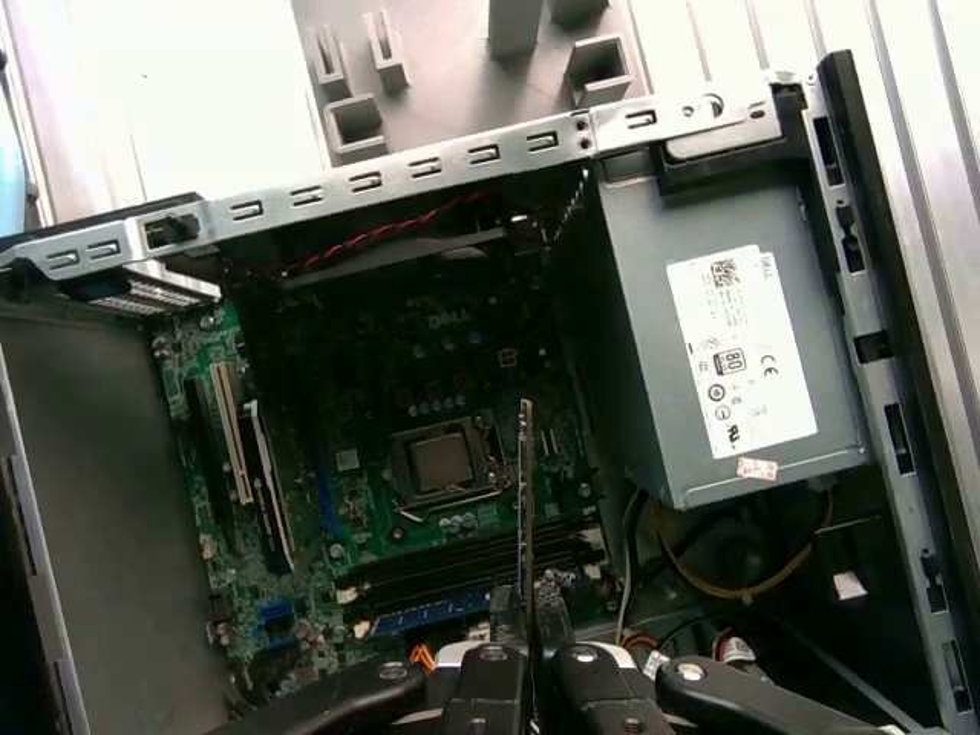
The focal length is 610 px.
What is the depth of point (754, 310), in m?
0.23
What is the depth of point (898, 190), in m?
0.39
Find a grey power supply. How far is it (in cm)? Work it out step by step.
Position in the image: (735, 339)
Edges: (680, 196), (742, 493)
Apparent span = √((742 − 680)² + (493 − 196)²) = 303 px
Physical span ≈ 11.8 cm
Distance from the camera = focal length × physical span ÷ apparent span = 610 × 11.8 ÷ 303 = 23.8 cm
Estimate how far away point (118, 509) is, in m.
0.30
